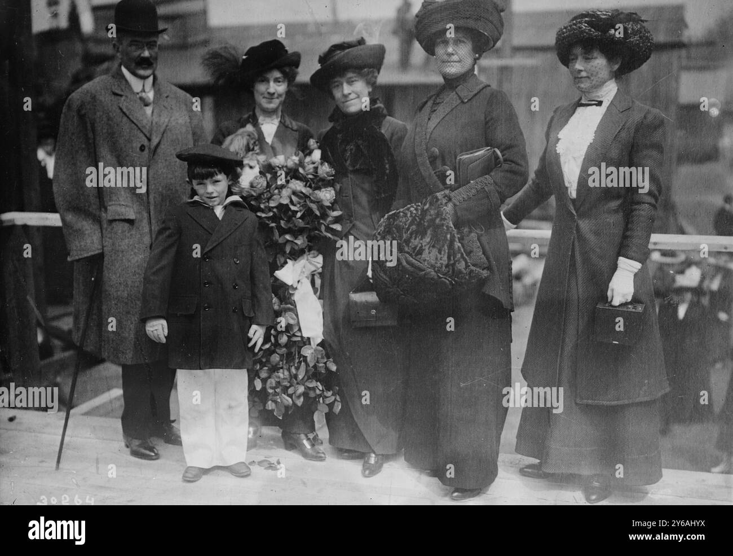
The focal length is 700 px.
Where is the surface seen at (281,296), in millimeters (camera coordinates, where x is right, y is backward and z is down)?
(-500, -4078, 109)

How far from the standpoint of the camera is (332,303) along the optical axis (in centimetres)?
409

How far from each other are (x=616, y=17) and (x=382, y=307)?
199 centimetres

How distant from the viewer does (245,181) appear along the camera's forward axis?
158 inches

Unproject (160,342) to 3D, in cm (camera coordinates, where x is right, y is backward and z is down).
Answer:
(-118, -398, 37)

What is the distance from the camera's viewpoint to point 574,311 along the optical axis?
3797mm

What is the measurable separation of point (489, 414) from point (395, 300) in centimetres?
81

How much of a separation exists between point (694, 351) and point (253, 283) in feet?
8.30

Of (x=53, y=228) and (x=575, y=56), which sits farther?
(x=53, y=228)

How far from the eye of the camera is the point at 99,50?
4234 millimetres

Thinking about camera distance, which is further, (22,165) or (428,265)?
(22,165)

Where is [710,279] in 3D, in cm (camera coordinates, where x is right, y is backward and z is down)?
(197, -399, 1)

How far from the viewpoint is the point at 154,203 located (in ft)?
13.5

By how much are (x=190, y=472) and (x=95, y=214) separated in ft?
5.33

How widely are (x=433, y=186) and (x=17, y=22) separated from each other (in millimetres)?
2779

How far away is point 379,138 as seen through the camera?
392 centimetres

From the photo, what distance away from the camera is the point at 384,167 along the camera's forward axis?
3941mm

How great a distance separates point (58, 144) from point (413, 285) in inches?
91.2

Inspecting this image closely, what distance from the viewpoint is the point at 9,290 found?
4516 millimetres

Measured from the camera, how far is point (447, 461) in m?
3.82
